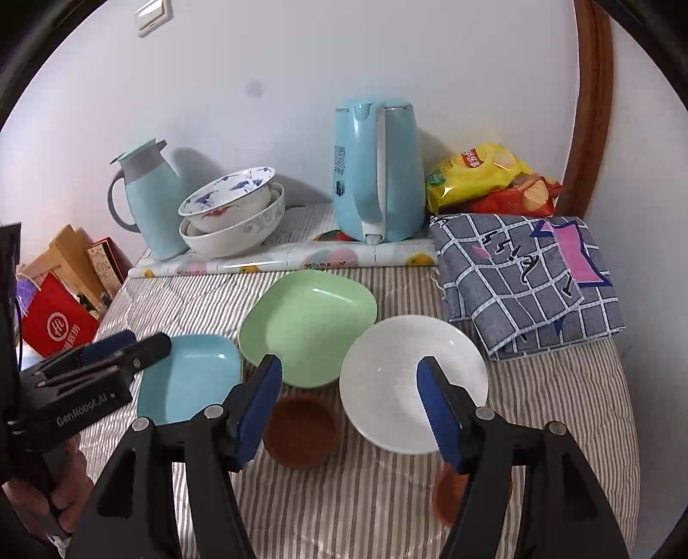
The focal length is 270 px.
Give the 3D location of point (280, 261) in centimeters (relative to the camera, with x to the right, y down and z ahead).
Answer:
(-10.0, -4.6, 36.8)

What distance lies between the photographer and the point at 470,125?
36.6cm

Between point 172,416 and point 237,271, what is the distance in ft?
0.772

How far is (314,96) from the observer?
354mm

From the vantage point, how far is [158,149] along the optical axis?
13.62 inches

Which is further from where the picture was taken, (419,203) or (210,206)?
(210,206)

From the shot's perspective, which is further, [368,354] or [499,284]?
[499,284]

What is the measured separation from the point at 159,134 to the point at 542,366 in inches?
30.25

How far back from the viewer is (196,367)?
27.4cm

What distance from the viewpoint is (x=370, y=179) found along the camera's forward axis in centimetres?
26.1

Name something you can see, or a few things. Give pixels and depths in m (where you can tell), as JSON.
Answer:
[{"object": "folded checked cloth", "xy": [525, 275], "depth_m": 0.273}, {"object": "white bowl", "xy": [400, 379], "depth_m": 0.240}, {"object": "blue electric kettle", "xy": [379, 176]}, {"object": "green plate", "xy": [308, 327], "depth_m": 0.314}, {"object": "brown saucer", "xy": [301, 434], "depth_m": 0.220}]

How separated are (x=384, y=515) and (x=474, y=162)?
18.69 inches

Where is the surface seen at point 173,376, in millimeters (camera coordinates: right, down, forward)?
(-223, 105, 267)

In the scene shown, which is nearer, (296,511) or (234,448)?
(234,448)

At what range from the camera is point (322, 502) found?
0.184 metres

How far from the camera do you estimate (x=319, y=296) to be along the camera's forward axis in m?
0.338

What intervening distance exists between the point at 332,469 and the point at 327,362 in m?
0.116

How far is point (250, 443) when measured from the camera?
0.071 metres
